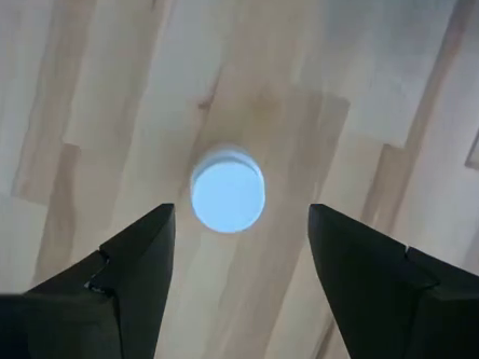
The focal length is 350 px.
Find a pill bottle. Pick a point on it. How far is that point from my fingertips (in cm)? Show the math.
Where the fingertips would meet: pixel (250, 223), depth ≈ 10.9 cm
Pill bottle: pixel (227, 195), depth ≈ 17.0 cm
Forward = object depth − fingertip depth = 17.0 − 10.9 = 6.1 cm
Right of the fingertips ≈ -0.5 cm
Down from the fingertips ≈ -0.3 cm
Total distance = √(forward² + right² + down²) = √(6.1² + (-0.5)² + (-0.3)²) = 6.1 cm
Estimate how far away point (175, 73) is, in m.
0.23
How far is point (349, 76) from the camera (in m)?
0.23
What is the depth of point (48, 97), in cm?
23.5
